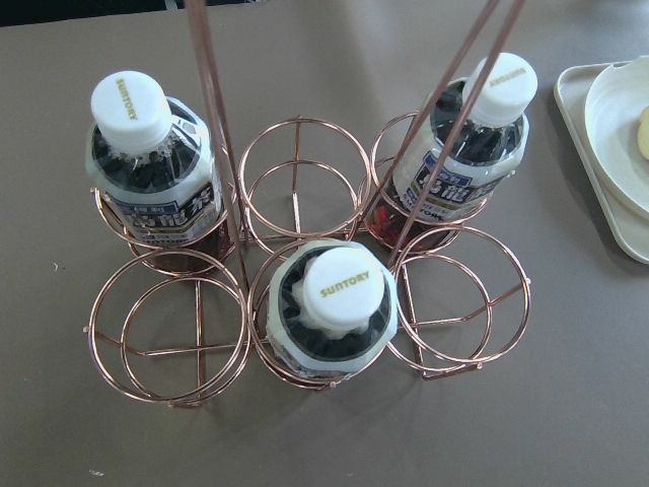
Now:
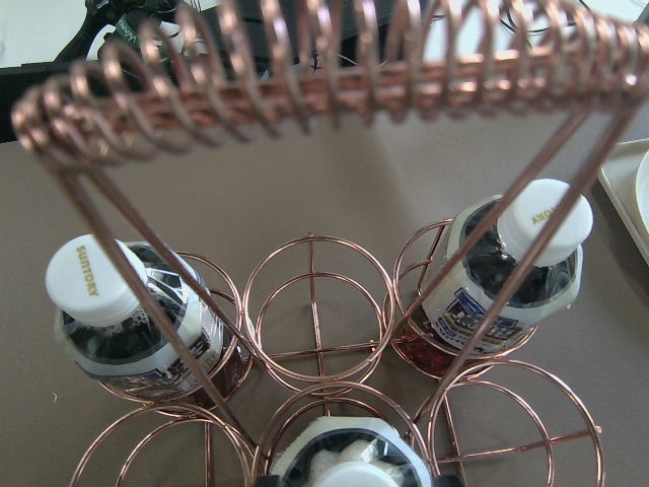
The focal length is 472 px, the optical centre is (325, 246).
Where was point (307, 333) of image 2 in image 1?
[288, 219]
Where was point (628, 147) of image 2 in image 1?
[583, 70]
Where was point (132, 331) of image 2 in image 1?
[157, 163]
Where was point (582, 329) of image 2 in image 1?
[526, 226]
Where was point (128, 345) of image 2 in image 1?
[153, 176]
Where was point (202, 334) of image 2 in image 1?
[210, 181]
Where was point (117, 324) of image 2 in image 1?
[145, 154]
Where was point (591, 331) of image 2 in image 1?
[534, 228]
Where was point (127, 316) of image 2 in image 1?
[155, 146]
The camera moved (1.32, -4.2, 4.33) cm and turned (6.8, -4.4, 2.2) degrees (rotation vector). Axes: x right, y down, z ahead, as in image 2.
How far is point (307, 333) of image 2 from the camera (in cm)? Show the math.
Same point in image 1: (288, 219)
Lens distortion: small
With the camera's turn undone = (288, 219) rotated by (-6.8, 4.4, -2.2) degrees = (324, 276)
Disparity in y = 276 - 333 = -57 px
Pixels from centre = 276 - 246 = 30 px
Depth = (focal length × move down - pixels from centre × move ahead) / disparity = (472 × (-4.2) - 30 × 4.33) / (-57) = (-1982.4 - 129.9) / (-57) = -2112.3 / (-57) = 37.1 cm
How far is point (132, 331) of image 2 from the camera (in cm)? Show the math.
Same point in image 1: (157, 163)
Lens distortion: small
With the camera's turn undone = (157, 163) rotated by (-6.8, 4.4, -2.2) degrees = (197, 227)
Disparity in y = 227 - 331 = -104 px
Pixels from centre = 227 - 246 = -19 px
Depth = (focal length × move down - pixels from centre × move ahead) / disparity = (472 × (-4.2) - (-19) × 4.33) / (-104) = (-1982.4 - (-82.27)) / (-104) = -1900.13 / (-104) = 18.3 cm
